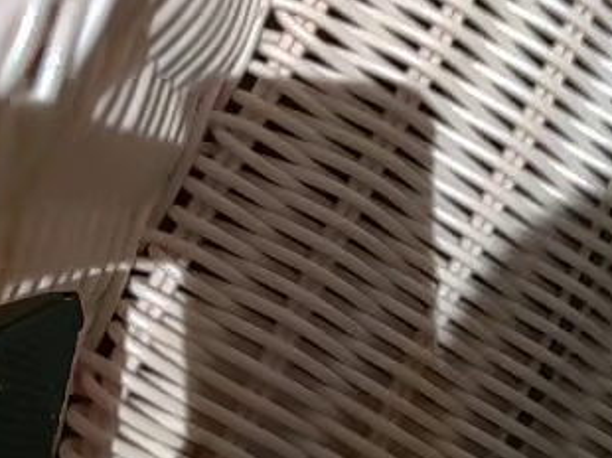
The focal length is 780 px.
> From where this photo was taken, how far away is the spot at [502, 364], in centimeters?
16.8 cm
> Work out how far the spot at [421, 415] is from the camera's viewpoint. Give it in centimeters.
16.4 cm
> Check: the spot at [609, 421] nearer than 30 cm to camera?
Yes
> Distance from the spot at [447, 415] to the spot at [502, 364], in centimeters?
1.6 cm
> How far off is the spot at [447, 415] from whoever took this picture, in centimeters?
16.7 cm
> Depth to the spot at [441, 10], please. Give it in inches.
6.5 in
